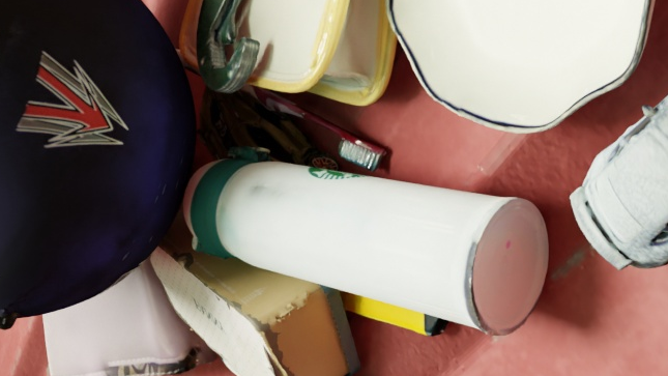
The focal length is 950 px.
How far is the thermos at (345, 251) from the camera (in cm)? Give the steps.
Edge pixels: (184, 217), (547, 272)
True size across the line of sight ≈ 20.5 cm
Size in pixels = √((547 - 184)² + (272 - 217)²) = 367 px
Depth = focal length · true size / size in pixels = 950 · 20.5 / 367 = 53.1 cm
